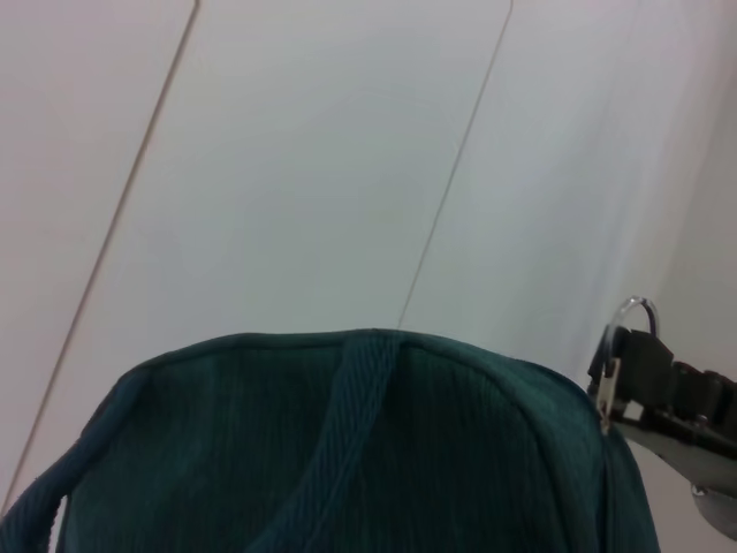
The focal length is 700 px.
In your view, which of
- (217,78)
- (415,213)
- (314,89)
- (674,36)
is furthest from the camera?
(674,36)

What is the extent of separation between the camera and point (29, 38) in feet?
1.166

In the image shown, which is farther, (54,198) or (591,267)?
(591,267)

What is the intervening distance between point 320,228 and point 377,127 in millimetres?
102

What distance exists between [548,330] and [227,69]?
0.756 meters

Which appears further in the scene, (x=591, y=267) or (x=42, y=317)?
(x=591, y=267)

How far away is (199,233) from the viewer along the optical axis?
48.5 centimetres

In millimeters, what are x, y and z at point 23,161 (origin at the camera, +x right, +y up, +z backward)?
(-178, 62, -373)

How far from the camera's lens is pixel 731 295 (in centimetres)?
151.0

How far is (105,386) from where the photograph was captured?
18.21 inches

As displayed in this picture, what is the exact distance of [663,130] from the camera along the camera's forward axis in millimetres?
1238

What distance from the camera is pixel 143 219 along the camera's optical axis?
444 millimetres

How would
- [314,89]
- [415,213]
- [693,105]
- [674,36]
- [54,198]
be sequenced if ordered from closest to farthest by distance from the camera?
[54,198], [314,89], [415,213], [674,36], [693,105]

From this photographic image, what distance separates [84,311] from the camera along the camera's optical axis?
433 mm

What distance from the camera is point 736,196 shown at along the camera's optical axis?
5.022 ft

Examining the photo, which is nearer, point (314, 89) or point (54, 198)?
point (54, 198)

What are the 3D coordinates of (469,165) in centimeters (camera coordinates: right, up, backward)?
(11.5, 12.3, -75.1)

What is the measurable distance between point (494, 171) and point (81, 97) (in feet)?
1.687

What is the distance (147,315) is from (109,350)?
0.110 feet

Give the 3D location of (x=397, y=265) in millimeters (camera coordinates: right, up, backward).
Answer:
(37, 14, -704)

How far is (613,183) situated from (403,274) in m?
0.548

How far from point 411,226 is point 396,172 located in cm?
7.2

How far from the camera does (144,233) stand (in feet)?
1.473
